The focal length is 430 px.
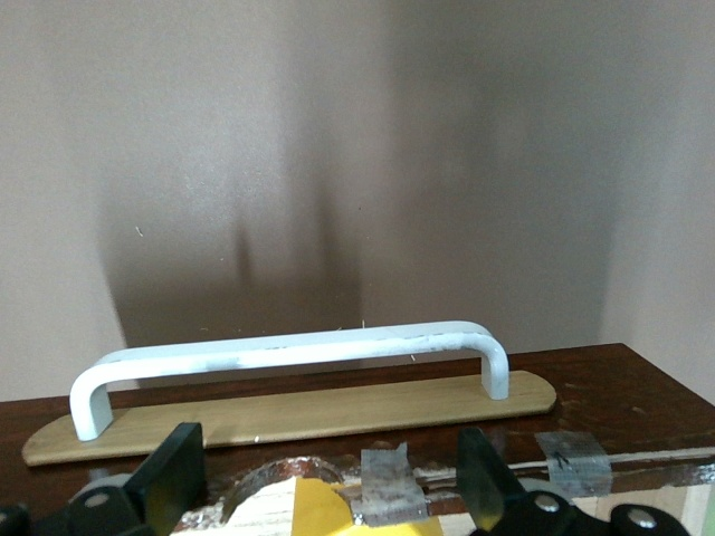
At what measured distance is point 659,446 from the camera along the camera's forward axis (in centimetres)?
15.2

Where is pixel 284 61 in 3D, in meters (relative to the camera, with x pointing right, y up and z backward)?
(-0.047, 0.128, -0.261)

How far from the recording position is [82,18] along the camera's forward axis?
248mm

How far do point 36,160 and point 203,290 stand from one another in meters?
0.131

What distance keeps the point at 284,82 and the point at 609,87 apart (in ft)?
0.683

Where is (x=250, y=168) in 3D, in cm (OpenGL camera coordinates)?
(-7.2, 6.8, -28.1)

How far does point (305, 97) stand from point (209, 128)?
0.064 metres

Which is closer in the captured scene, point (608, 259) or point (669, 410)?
point (669, 410)

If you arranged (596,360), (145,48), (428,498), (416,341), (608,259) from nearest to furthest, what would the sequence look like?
1. (428,498)
2. (416,341)
3. (596,360)
4. (145,48)
5. (608,259)

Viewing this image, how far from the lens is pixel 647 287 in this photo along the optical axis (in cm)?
32.6

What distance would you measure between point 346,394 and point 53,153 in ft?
0.799

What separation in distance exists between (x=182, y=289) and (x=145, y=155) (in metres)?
0.093

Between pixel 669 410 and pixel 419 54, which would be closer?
pixel 669 410

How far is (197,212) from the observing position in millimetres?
288

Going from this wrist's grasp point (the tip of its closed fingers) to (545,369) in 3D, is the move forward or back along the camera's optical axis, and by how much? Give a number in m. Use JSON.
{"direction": "forward", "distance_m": 0.035}

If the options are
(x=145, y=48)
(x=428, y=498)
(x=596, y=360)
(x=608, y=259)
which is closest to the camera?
(x=428, y=498)

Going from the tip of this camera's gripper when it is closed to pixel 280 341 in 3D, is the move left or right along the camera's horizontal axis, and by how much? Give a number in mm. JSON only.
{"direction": "left", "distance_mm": 19}

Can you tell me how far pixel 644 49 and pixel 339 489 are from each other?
0.311 meters

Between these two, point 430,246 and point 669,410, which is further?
point 430,246

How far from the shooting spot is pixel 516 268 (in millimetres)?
314

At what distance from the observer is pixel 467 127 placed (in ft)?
0.920

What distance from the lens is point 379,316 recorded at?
320 mm

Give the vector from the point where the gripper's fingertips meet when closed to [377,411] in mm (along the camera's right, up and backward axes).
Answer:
(17, 9, -3)

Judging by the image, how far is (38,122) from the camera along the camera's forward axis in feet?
0.865

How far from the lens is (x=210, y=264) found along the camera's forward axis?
0.983 ft

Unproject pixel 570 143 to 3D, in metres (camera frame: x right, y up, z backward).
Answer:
(0.140, 0.087, -0.288)

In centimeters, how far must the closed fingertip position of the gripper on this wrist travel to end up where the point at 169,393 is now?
7.9
